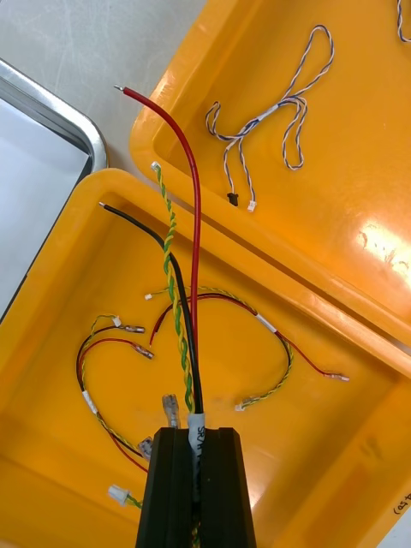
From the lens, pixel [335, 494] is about 31.5 cm away.
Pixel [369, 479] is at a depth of 29.2 cm.
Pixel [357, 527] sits 28.0 cm from the camera.
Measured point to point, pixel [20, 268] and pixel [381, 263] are 31.5 cm apart.
